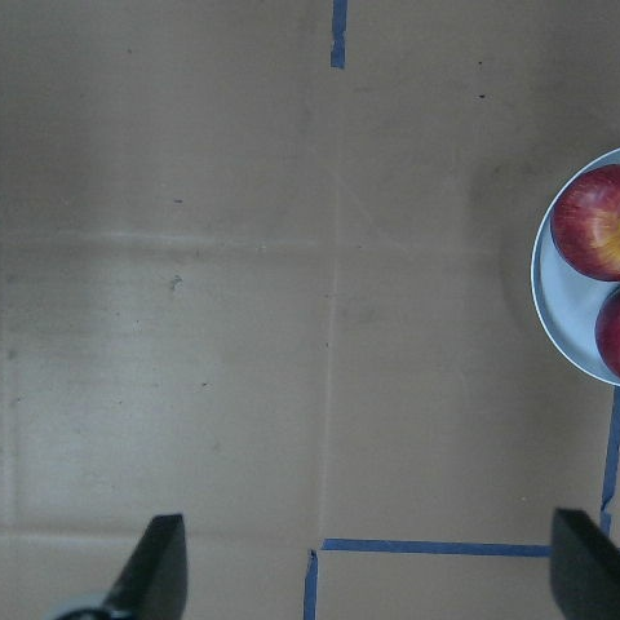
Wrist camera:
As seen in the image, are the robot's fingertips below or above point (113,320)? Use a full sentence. In the image, the robot's fingertips are below point (113,320).
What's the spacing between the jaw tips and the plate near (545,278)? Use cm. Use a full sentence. The distance from the fingertips to the plate near (545,278) is 33.3 centimeters.
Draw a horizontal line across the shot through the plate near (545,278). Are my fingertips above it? No.
